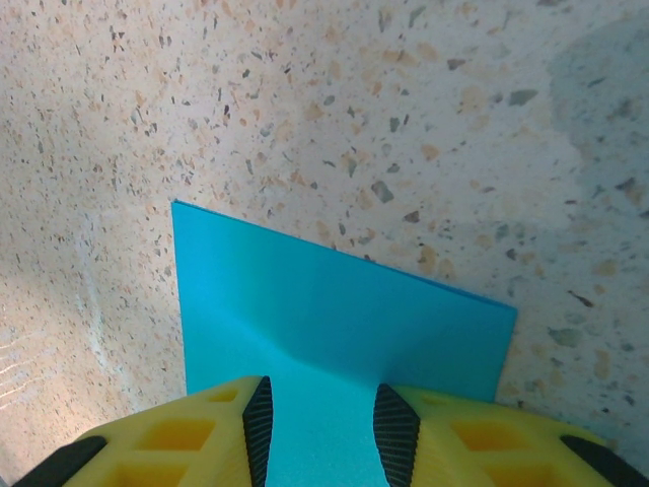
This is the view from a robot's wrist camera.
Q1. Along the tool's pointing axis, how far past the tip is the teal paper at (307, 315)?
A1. 1.2 centimetres

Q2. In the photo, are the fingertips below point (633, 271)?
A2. yes

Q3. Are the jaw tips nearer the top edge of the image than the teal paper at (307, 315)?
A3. no

